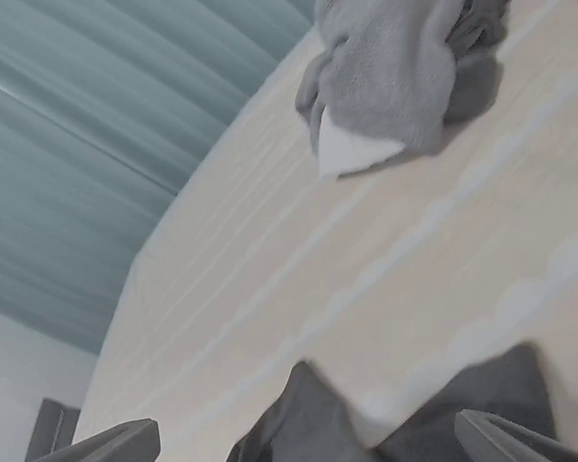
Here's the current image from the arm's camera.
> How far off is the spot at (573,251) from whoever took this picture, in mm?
110 millimetres.
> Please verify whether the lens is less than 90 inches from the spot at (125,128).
Yes.
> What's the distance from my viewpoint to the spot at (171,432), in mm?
310 millimetres.
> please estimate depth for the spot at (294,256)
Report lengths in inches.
11 inches.
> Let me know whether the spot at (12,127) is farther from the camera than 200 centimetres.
No.
